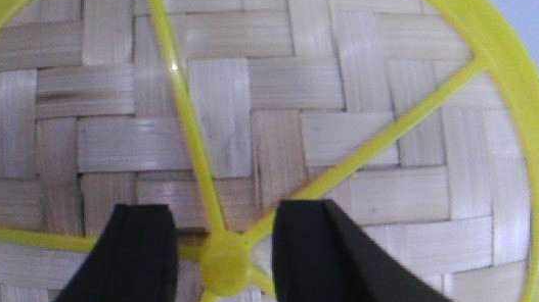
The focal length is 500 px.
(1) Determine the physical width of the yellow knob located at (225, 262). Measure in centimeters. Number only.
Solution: 1.3
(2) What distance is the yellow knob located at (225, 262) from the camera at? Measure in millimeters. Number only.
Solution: 136
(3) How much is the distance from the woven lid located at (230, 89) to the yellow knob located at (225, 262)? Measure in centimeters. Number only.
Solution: 4.9
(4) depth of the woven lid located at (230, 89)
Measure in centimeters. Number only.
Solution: 14.7
